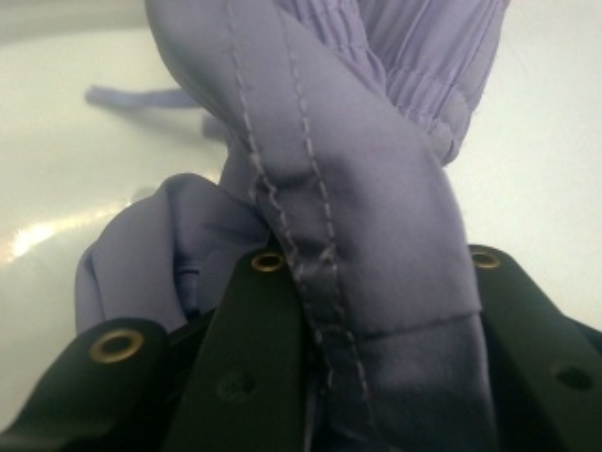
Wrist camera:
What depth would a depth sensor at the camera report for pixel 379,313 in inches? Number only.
2.5
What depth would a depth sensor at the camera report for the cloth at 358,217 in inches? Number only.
2.6
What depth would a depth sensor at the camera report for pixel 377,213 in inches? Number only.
2.6
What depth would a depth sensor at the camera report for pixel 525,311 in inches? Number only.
2.5
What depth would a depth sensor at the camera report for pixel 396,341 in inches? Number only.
2.5
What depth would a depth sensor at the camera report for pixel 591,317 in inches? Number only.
10.2
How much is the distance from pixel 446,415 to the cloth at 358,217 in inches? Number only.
1.3
